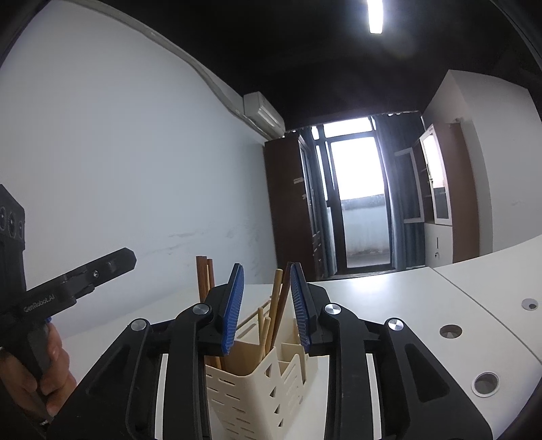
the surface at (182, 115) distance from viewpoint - 114.5 centimetres
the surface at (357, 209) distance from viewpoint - 308.9 centimetres
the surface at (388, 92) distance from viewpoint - 220.5 centimetres
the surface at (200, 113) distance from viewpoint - 134.1 centimetres
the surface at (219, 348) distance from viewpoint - 6.1 centimetres
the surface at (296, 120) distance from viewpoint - 299.1 centimetres
